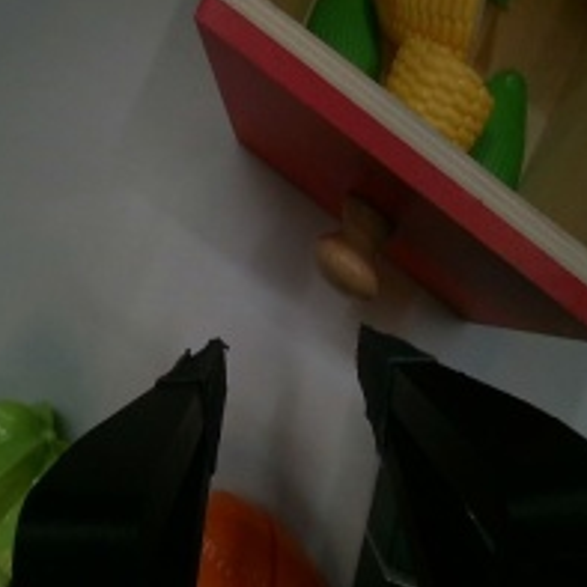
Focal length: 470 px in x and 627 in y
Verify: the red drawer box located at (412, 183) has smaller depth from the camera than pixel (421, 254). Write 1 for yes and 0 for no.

1

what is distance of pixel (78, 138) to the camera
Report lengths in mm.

Roughly 190 millimetres.

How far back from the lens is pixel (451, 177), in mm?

Roughly 108 millimetres.

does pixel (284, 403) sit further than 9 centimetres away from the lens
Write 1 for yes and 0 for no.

1

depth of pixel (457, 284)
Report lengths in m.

Roughly 0.154 metres.

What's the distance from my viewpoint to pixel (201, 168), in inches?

Roughly 7.5 inches.

